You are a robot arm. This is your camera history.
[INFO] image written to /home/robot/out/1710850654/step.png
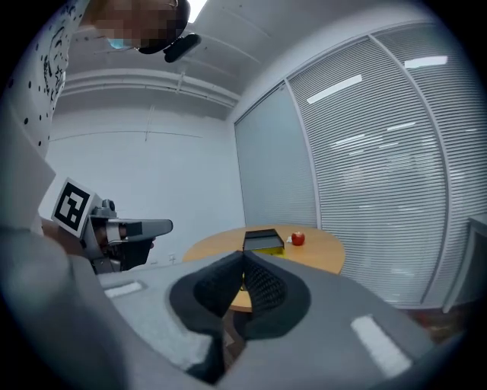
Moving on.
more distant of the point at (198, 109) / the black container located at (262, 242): The point at (198, 109).
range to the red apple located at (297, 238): 62.3 centimetres.
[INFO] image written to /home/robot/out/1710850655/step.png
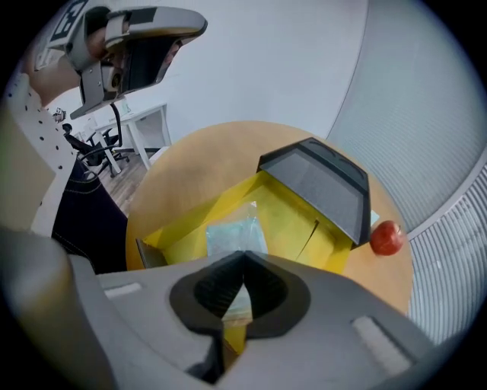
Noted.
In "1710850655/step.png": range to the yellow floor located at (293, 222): 19.5 centimetres.
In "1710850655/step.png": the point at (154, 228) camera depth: 16.2 centimetres.
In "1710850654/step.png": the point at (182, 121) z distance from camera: 165.2 centimetres.
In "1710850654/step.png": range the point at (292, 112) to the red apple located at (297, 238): 127.4 centimetres.
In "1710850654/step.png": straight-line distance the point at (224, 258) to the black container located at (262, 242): 59.6 centimetres.
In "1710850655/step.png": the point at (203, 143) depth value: 36.1 centimetres.
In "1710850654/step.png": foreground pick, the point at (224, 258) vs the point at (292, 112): The point at (224, 258).
